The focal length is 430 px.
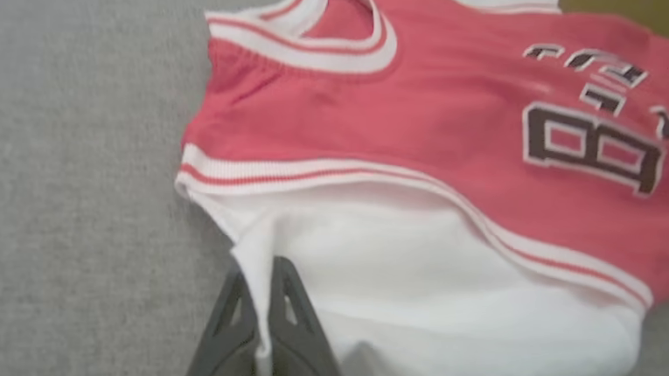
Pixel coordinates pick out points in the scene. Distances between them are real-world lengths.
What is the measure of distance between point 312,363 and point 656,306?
0.176 m

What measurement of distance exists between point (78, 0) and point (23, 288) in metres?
0.153

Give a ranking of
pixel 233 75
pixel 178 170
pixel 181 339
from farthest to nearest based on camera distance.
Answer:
pixel 233 75, pixel 178 170, pixel 181 339

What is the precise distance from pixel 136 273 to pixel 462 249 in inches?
3.94

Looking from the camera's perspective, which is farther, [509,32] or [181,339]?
[509,32]

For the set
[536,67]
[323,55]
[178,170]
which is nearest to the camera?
[178,170]

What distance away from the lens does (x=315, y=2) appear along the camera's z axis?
0.262m

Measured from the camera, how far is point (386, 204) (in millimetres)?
147

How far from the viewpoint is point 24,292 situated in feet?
0.319

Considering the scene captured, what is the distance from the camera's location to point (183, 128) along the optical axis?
0.507 ft

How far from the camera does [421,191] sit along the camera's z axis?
0.495 ft

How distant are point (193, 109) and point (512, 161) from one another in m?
0.133

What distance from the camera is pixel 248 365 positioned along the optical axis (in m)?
0.072

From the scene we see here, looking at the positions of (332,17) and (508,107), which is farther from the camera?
(332,17)

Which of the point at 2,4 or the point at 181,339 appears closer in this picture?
the point at 181,339

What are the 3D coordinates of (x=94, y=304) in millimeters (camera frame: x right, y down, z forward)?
(-63, 31, 102)

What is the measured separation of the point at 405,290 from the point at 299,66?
104 millimetres

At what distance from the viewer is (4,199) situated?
0.111 m

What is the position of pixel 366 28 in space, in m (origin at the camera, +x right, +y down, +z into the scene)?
(0.017, -0.088, 0.254)

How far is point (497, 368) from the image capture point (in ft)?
0.364

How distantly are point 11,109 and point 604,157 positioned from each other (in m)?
0.237

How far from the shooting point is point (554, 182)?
193 mm

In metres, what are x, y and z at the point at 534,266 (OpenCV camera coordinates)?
(0.064, 0.026, 0.147)
